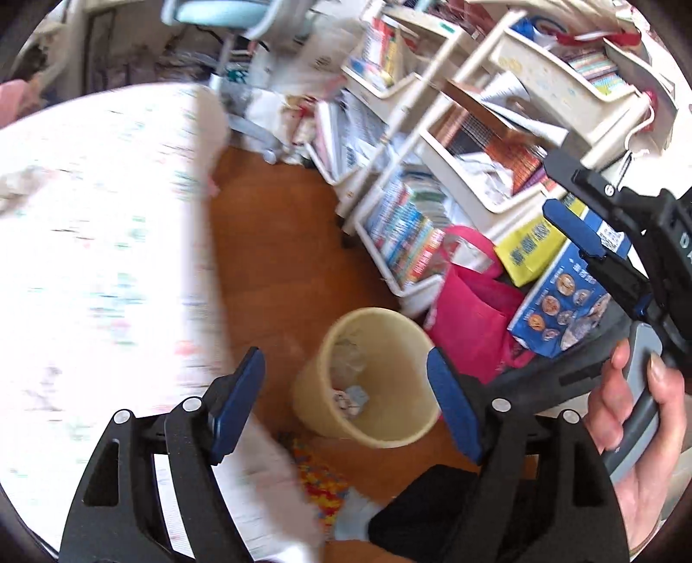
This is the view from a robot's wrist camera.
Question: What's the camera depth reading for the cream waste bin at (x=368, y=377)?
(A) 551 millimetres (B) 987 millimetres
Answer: (A) 551 millimetres

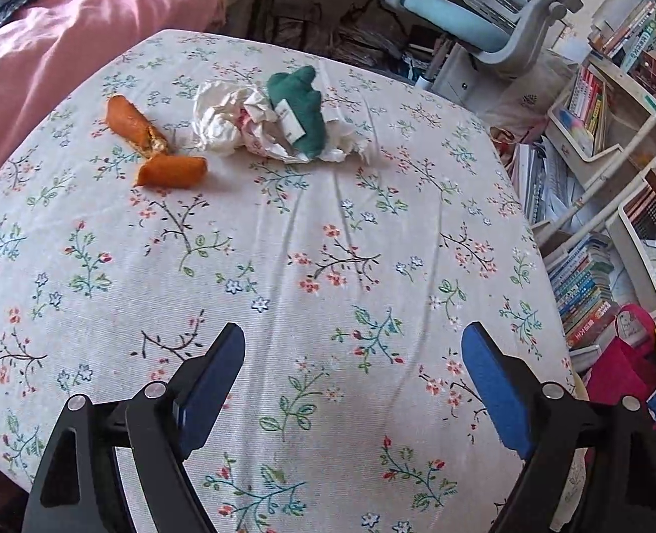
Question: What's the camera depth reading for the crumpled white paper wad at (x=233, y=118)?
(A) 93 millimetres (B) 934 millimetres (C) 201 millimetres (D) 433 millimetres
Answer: (C) 201 millimetres

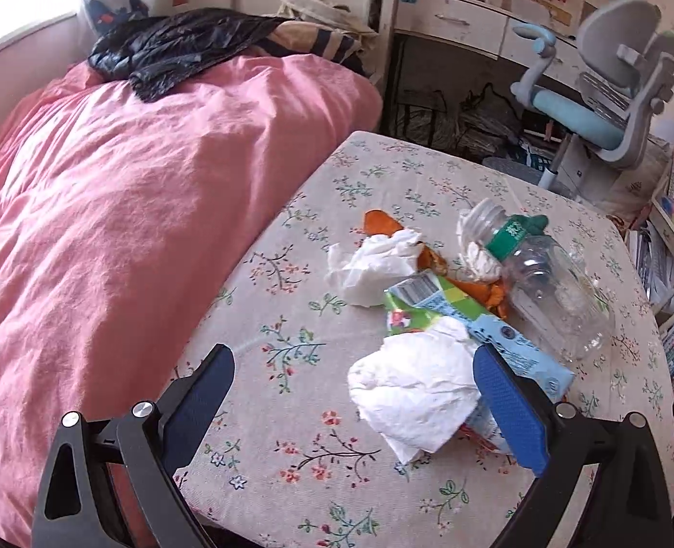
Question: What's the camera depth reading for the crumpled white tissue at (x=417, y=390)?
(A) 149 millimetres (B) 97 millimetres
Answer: (A) 149 millimetres

